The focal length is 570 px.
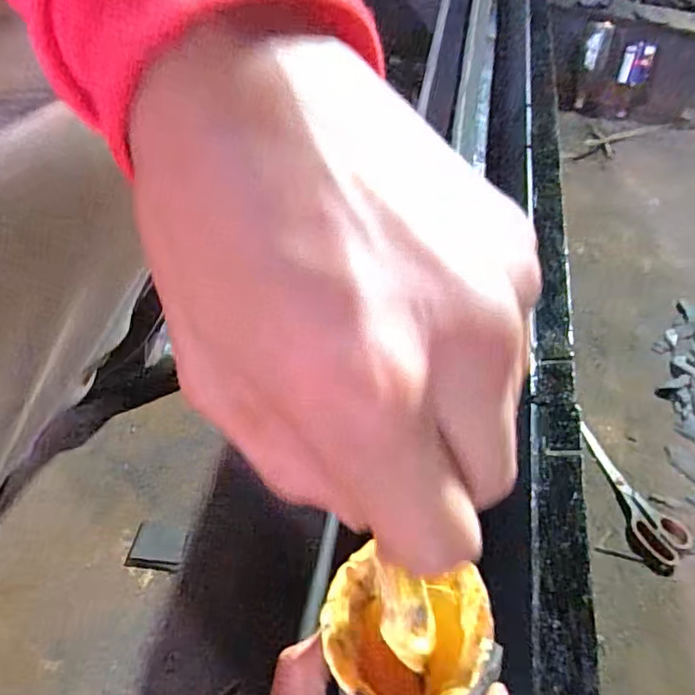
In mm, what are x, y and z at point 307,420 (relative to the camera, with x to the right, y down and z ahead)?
(-7, 12, 98)

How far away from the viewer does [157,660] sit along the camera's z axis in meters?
0.61

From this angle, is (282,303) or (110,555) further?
(110,555)

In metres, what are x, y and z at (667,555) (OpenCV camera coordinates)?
(0.409, 0.266, 0.729)

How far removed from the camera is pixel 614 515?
76.1 cm

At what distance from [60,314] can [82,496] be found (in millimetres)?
403

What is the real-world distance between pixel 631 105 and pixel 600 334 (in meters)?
0.71

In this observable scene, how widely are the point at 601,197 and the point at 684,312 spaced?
1.086ft

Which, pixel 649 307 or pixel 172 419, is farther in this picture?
pixel 649 307

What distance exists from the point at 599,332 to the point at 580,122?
660 mm

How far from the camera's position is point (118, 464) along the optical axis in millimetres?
735

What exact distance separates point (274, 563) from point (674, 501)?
54.1cm

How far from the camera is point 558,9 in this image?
50.98 inches

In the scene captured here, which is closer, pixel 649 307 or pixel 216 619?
pixel 216 619

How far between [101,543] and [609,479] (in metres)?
0.67

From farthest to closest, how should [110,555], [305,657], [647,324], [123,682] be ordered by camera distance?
[647,324], [110,555], [123,682], [305,657]

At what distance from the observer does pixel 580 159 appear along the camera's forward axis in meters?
1.26

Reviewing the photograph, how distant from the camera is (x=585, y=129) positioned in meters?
1.35

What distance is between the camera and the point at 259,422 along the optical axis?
130mm

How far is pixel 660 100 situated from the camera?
4.400 ft

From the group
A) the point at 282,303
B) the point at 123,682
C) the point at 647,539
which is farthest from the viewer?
the point at 647,539

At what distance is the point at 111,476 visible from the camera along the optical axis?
72.7 centimetres

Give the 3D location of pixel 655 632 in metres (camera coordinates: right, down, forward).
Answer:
(0.363, 0.336, 0.672)
